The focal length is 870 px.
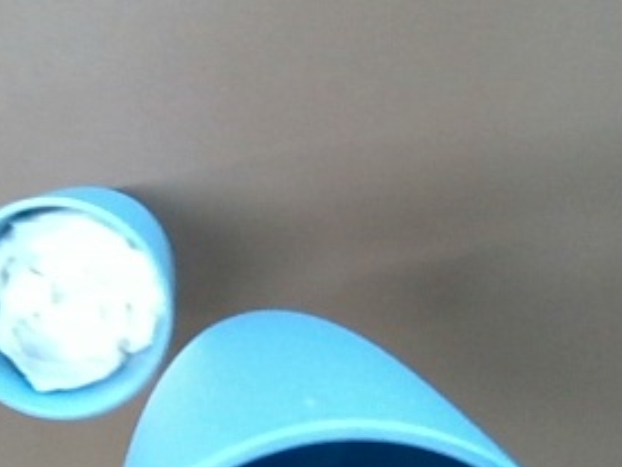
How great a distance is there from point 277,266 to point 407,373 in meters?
0.223

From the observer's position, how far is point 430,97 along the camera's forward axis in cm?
38.9

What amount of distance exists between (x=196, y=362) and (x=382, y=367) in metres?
0.045

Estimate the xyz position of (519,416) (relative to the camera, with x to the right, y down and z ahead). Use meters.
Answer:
(0.095, 0.085, 0.420)

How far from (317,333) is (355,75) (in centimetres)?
20.9

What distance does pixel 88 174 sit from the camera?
0.383 metres

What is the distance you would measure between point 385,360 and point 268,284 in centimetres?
22.0

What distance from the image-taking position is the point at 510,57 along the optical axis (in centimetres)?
38.9

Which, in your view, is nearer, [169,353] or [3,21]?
[3,21]

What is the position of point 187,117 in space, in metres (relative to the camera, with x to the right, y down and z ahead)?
(-0.055, -0.051, 0.382)

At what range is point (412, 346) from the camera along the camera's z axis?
1.343 ft

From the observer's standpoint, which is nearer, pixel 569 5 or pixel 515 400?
pixel 569 5

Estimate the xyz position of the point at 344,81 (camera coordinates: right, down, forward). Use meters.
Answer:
(0.013, -0.066, 0.385)

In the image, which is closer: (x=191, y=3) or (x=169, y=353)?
(x=191, y=3)

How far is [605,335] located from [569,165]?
8.0 centimetres

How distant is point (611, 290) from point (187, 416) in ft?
0.984

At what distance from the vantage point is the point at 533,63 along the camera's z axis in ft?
1.280

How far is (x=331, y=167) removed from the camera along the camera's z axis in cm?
39.1

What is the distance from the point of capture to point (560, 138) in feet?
1.303

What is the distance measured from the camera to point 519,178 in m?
0.399

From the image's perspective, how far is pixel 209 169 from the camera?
387 millimetres
